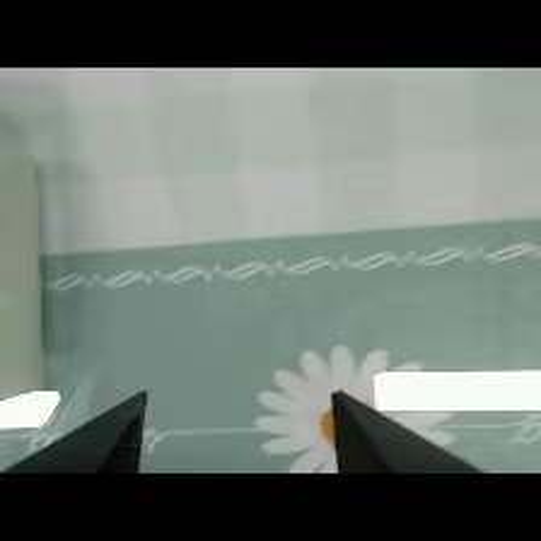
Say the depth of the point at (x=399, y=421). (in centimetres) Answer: 34.5
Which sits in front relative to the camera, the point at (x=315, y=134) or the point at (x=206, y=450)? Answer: point at (x=315, y=134)
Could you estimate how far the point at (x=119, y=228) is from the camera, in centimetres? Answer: 31.5
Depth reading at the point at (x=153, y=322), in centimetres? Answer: 33.7
